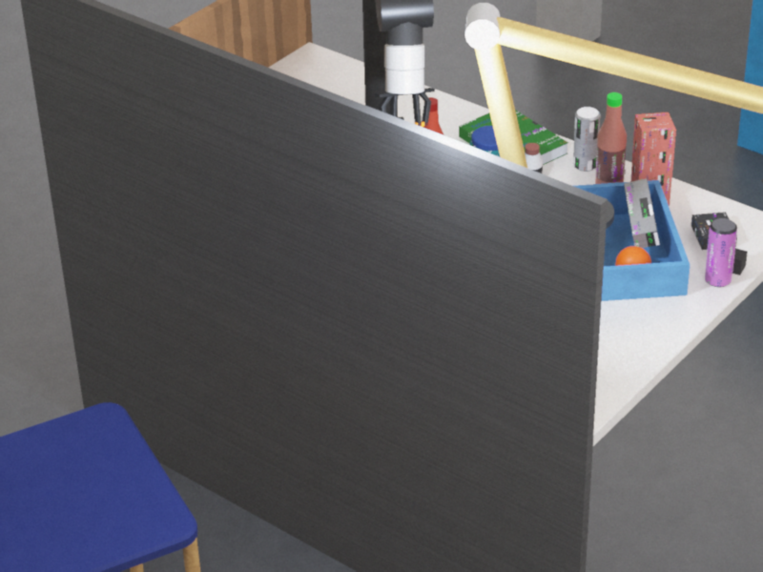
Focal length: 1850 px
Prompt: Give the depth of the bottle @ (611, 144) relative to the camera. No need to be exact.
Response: I'd say 13ft.

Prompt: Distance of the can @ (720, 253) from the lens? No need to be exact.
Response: Approximately 12ft.

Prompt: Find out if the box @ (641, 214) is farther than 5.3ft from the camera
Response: yep

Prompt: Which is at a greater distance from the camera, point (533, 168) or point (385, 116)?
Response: Point (533, 168) is farther.

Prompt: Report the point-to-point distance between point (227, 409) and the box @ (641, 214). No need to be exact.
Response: Straight line: 3ft.

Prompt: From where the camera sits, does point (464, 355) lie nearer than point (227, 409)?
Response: yep

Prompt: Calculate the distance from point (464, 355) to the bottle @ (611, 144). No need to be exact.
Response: Straight line: 2ft.

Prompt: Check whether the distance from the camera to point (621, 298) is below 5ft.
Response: nope

